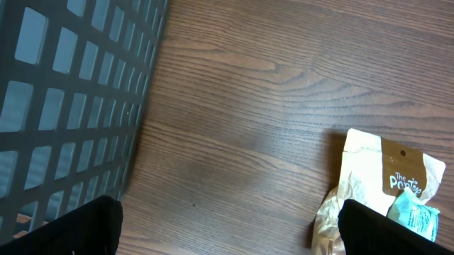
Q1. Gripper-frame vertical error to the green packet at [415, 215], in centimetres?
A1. 11.2 cm down.

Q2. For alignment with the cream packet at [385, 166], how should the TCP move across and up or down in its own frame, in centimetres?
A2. 17.7 cm right, then 7.9 cm down.

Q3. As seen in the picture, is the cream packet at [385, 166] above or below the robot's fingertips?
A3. Above.

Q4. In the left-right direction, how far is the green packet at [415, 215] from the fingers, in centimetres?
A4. 19.4 cm right.

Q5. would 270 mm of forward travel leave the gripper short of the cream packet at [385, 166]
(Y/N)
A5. N.

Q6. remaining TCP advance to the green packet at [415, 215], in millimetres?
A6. 101 mm.

